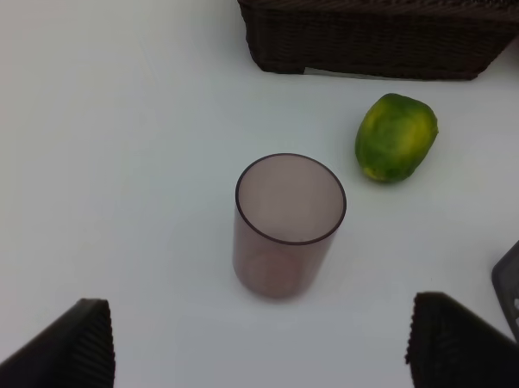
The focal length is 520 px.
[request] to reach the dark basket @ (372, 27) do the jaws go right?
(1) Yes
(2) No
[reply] 1
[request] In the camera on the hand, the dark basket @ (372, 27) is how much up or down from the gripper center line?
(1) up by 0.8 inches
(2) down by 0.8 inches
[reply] 1
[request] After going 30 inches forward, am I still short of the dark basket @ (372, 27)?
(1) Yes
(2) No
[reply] 2
